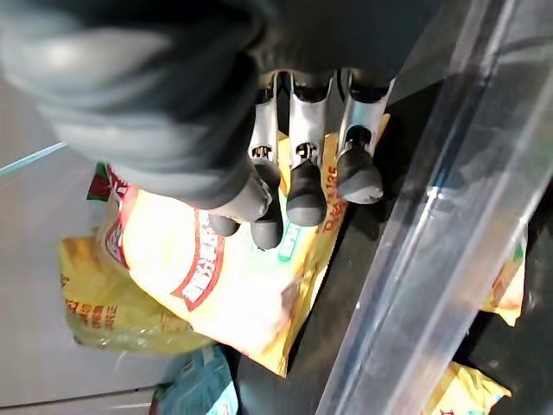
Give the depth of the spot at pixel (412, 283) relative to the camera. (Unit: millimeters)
140 mm.
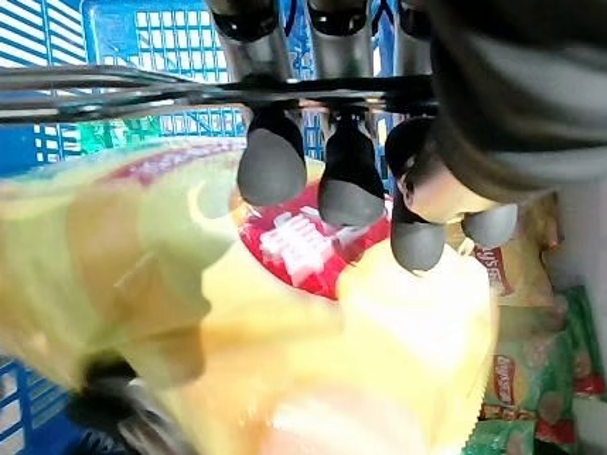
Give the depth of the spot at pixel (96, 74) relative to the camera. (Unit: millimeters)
125 mm.
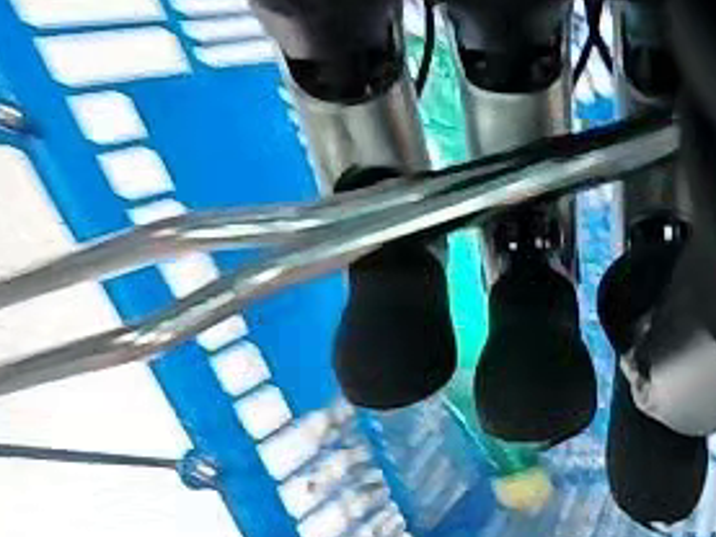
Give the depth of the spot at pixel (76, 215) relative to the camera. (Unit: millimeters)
308 mm.
